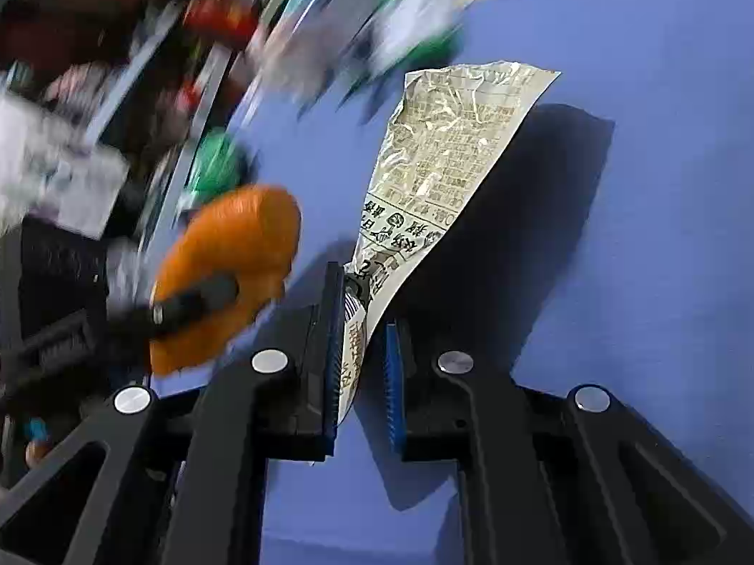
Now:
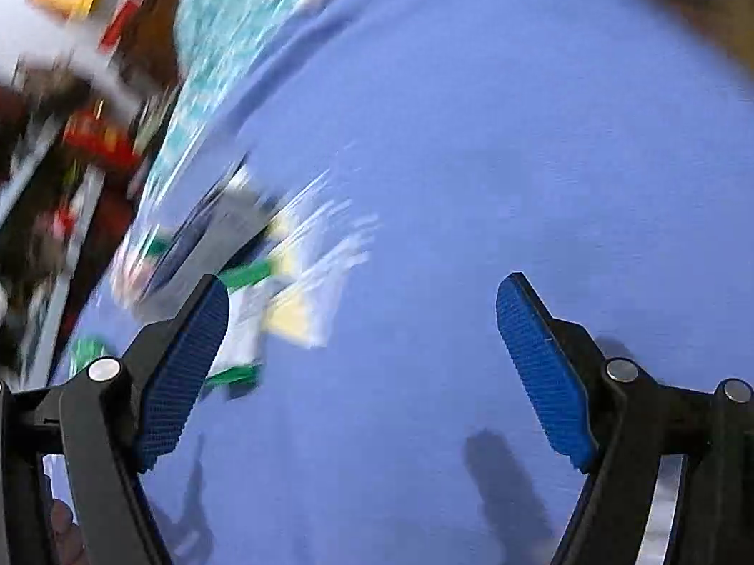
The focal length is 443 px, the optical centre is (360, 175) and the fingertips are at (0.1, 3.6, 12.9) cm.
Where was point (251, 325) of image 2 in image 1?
[442, 2]
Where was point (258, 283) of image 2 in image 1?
out of view
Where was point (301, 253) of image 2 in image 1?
out of view
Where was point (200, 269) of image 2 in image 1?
out of view
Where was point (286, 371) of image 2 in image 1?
[498, 14]
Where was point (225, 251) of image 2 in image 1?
out of view
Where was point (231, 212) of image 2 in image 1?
out of view
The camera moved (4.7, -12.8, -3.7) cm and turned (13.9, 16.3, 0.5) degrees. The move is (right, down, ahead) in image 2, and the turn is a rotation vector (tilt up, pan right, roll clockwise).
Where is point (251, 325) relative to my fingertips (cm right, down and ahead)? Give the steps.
In image 1: (442, 2)
Lens distortion: too large to triangulate
Depth by eye ≈ 26.1 cm
Right of the camera ≈ -6.9 cm
Down from the camera ≈ 9.5 cm
From the fingertips = (right, down, depth) - fingertips = (-6.9, 9.5, 26.1) - (0.1, 3.6, 12.9) = (-7.0, 5.9, 13.2) cm
Between the fingers? no
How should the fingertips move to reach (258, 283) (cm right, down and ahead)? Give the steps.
In image 1: out of view, so can't triangulate
Depth by eye ≈ 28.5 cm
Right of the camera ≈ -6.9 cm
Down from the camera ≈ 7.2 cm
From the fingertips = (right, down, depth) - fingertips = (-6.9, 7.2, 28.5) - (0.1, 3.6, 12.9) = (-7.0, 3.6, 15.6) cm
Between the fingers? no
